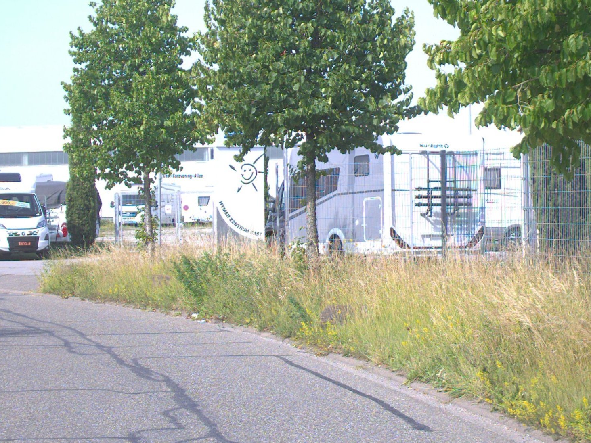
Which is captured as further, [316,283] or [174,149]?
[174,149]

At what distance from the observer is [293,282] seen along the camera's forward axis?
16895 mm

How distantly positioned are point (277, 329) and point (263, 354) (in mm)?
2305

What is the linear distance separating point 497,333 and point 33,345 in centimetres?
561

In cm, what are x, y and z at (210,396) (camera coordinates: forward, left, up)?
(1058, 65, -133)

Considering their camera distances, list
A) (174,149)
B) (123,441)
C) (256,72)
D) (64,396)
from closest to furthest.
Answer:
(123,441), (64,396), (256,72), (174,149)

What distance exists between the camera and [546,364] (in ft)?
31.8

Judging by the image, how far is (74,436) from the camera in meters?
8.56

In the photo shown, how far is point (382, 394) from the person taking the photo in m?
10.6

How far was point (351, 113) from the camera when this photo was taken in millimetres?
17034

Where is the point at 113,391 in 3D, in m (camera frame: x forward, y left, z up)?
(10.64, 1.40, -1.30)

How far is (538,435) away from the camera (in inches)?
343

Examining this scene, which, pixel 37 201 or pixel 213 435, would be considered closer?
pixel 213 435

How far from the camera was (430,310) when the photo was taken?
1271 cm

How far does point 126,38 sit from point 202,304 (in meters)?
6.87

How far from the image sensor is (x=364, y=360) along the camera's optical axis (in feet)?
41.9

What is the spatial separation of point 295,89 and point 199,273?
3406mm

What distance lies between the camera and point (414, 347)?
12267 mm

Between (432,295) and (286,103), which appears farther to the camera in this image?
(286,103)

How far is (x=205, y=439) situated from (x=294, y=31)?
9125mm

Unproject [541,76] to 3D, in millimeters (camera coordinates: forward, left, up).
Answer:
(10477, -1868, 1095)

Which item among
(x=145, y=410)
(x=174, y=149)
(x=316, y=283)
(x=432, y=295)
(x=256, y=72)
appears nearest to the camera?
(x=145, y=410)

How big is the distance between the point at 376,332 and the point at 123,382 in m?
2.86
